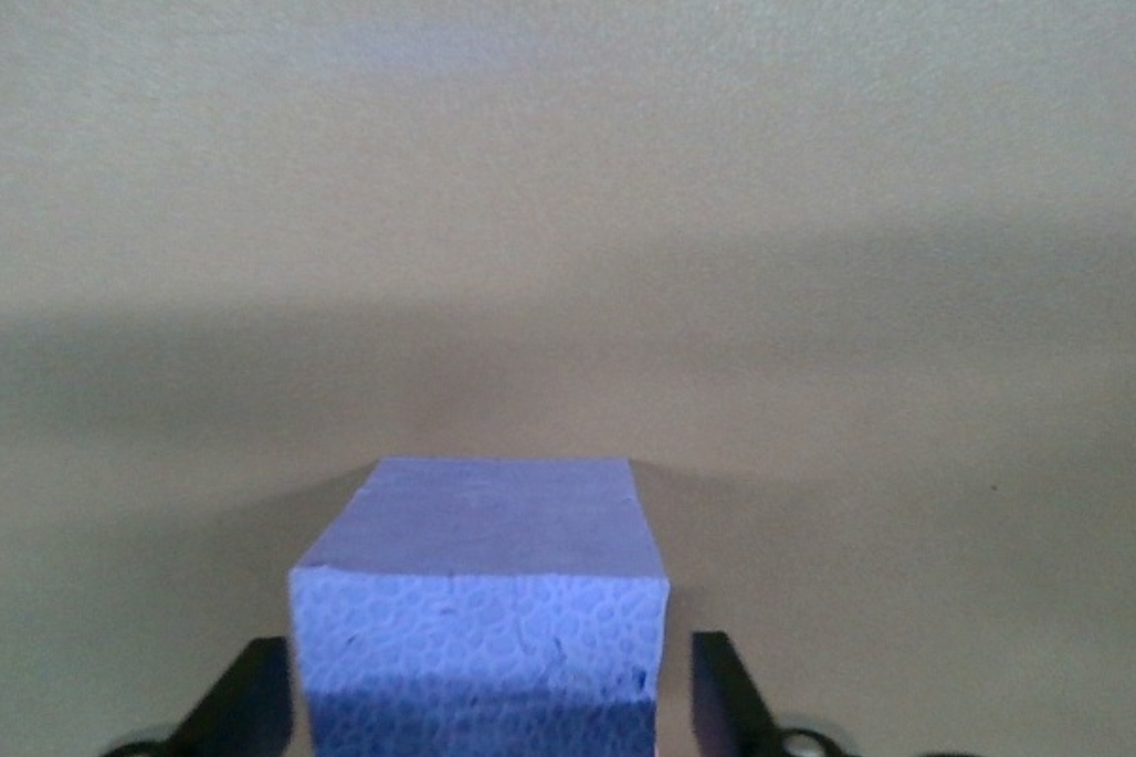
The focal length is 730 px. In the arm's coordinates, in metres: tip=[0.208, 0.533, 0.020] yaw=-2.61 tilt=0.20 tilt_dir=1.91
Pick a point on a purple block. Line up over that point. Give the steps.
Purple block: pixel (480, 588)
Where the gripper would land: (494, 648)
Offset right in the picture ≈ 0.002 m
Offset up in the picture ≈ 0.041 m
Picture right, in the arm's axes = (cos(yaw), sin(yaw)) = (cos(-2.61), sin(-2.61)) = (-0.862, -0.507)
Picture up, in the arm's axes = (-sin(yaw), cos(yaw)) = (0.507, -0.862)
Move = offset right × picture right + offset up × picture up = 0.002 × (-0.862, -0.507) + 0.041 × (0.507, -0.862) = (0.019, -0.036) m
Target = tip + move = (0.208, 0.533) + (0.019, -0.036) = (0.227, 0.497) m
Length of the move = √(0.019² + (-0.036)²) = 0.041 m
Lined up before the move (within 0.02 m)? 0.041 ≥ 0.02, so no
